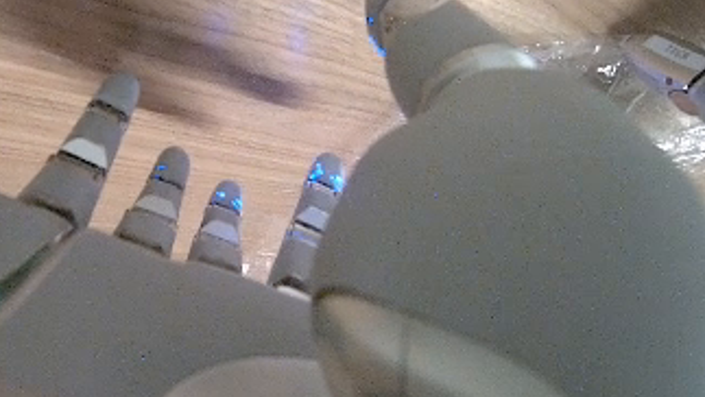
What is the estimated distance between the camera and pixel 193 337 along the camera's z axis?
0.062 m

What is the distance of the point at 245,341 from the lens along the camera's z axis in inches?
2.55

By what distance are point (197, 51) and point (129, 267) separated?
0.133 meters

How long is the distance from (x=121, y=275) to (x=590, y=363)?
0.181 feet

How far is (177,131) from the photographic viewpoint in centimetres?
22.5

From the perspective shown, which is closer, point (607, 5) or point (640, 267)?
point (640, 267)

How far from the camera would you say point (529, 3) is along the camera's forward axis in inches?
7.77

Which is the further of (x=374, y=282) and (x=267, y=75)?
(x=267, y=75)

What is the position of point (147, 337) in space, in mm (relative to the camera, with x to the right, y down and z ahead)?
(-26, 16, 60)

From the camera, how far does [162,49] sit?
0.571 ft

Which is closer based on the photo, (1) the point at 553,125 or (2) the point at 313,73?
(1) the point at 553,125

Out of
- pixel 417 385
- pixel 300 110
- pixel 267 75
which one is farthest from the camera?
pixel 300 110

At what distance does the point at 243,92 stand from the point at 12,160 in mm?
126

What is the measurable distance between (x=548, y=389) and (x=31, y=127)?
0.227 meters

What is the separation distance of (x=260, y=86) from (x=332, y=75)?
32 mm

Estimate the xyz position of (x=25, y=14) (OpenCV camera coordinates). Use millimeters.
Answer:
(-113, -59, 145)

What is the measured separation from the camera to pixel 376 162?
0.062 m

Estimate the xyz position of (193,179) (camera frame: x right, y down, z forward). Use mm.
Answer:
(-93, -10, 270)

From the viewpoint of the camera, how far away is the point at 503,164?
58 millimetres

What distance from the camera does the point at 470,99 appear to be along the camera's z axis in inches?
2.57

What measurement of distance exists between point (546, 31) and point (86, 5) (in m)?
0.182

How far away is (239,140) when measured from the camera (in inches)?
9.54

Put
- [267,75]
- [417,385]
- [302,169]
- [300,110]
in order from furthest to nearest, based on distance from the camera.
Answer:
[302,169]
[300,110]
[267,75]
[417,385]
